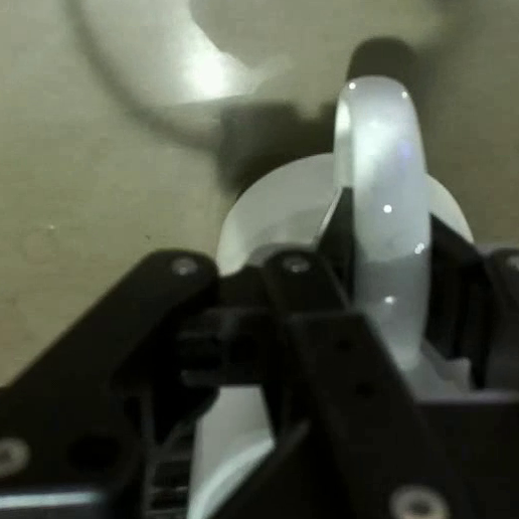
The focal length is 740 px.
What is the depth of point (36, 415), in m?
0.089
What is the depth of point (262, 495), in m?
0.079
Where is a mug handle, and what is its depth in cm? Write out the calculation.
Pixel: (377, 124)
Edges: (353, 227), (428, 218)
Span in pixels = sqrt((428 - 353)^2 + (227 - 218)^2) = 76 px
Physical span: about 1.5 cm
Depth = focal length * physical span / span in pixels = 740 * 1.5 / 76 = 14.6 cm
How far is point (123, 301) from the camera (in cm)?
11.4
